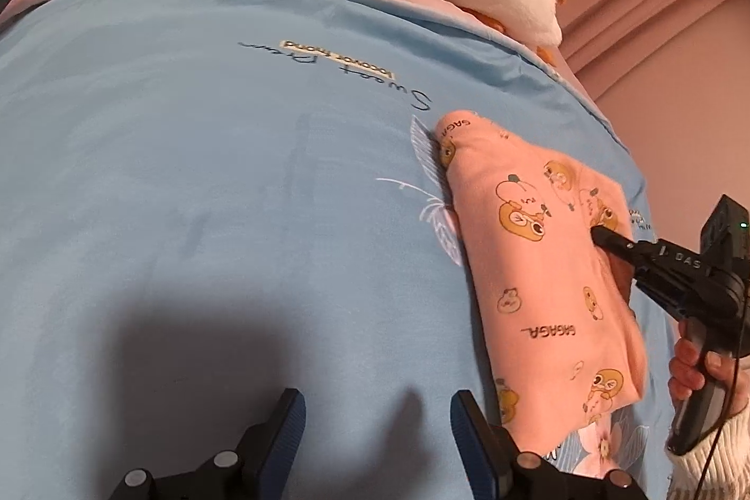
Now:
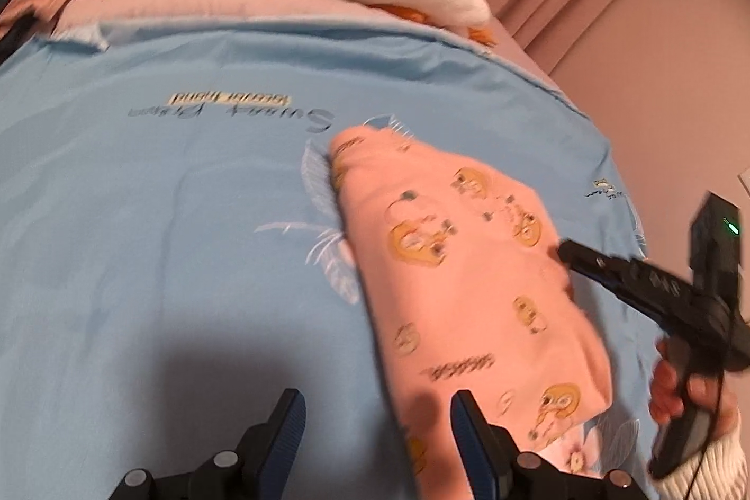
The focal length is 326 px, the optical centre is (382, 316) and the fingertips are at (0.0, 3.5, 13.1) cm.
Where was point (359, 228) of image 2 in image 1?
[468, 200]
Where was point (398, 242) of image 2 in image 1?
[507, 217]
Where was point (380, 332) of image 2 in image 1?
[481, 294]
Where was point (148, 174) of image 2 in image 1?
[269, 101]
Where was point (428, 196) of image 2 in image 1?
[527, 181]
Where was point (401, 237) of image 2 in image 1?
[510, 213]
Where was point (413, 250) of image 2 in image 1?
[519, 225]
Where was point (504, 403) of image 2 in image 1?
[576, 370]
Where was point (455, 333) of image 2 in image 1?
[549, 302]
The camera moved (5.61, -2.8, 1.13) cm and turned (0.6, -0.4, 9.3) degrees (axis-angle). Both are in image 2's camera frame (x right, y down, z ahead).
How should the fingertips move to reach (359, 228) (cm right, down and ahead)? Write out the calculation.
Same point in image 1: (468, 200)
Lens distortion: small
Without the rotation = (468, 200) rotated by (-0.6, 0.4, -9.3) degrees = (451, 191)
Parallax in x = 451 - 359 = 92 px
Pixels from centre = 451 - 382 = 69 px
Depth = (focal length * move right - pixels from centre * move ahead) / parallax = (326 * 5.61 - 69 * 1.13) / 92 = (1828.86 - 77.97) / 92 = 1750.89 / 92 = 19.0 cm
Right of the camera = (x - centre x) * depth / focal length = (359 - 382) * 19.0 / 326 = -1.3 cm
Down from the camera = (y - centre y) * depth / focal length = (228 - 316) * 19.0 / 326 = -5.1 cm
From the fingertips = (right, down, depth) - fingertips = (-1.3, -5.1, 19.0) - (0.0, 3.5, 13.1) = (-1.3, -8.6, 5.9) cm
Would the fingertips close on that exact spot? no
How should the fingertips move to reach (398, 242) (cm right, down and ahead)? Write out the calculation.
Same point in image 1: (507, 217)
Lens distortion: too large to triangulate
Estimated depth ~ 16.6 cm
Right of the camera = (x - centre x) * depth / focal length = (398 - 382) * 16.6 / 326 = 0.8 cm
Down from the camera = (y - centre y) * depth / focal length = (242 - 316) * 16.6 / 326 = -3.8 cm
From the fingertips = (right, down, depth) - fingertips = (0.8, -3.8, 16.6) - (0.0, 3.5, 13.1) = (0.8, -7.3, 3.5) cm
Would the fingertips close on that exact spot? no
